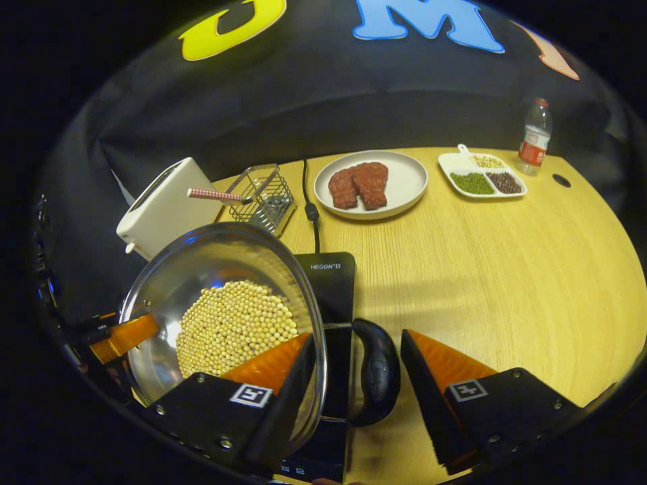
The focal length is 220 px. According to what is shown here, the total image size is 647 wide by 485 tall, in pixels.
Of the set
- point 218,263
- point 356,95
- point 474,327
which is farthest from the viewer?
point 356,95

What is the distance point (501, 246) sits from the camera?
232 mm

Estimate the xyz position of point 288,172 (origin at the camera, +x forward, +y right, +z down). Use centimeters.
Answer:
(53.8, -9.5, -20.8)

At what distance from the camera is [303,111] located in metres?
0.42

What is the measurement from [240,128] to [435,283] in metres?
0.59

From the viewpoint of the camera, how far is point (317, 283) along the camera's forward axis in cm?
23.7

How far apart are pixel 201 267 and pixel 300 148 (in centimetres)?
42.7

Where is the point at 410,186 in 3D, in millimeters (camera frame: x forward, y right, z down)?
(366, 160, -120)

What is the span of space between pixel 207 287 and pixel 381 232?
0.27 metres

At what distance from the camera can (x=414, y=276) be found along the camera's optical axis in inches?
9.79

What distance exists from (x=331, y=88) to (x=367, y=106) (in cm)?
9.7

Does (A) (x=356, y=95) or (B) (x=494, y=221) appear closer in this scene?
(B) (x=494, y=221)

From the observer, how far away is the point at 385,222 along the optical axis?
0.33 meters

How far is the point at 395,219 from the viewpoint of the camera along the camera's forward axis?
12.78 inches

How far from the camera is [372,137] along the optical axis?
46.8 cm

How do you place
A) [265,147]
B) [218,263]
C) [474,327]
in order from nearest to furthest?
1. [474,327]
2. [218,263]
3. [265,147]

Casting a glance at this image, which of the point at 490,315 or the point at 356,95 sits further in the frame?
the point at 356,95

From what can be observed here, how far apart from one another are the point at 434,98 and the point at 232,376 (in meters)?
0.60

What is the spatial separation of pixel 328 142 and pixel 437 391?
569mm

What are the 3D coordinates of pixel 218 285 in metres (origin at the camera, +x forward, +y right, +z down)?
(0.265, -0.145, 0.065)

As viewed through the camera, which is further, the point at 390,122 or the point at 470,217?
the point at 390,122

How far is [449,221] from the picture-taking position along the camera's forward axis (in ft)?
0.95

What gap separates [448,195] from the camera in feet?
1.09
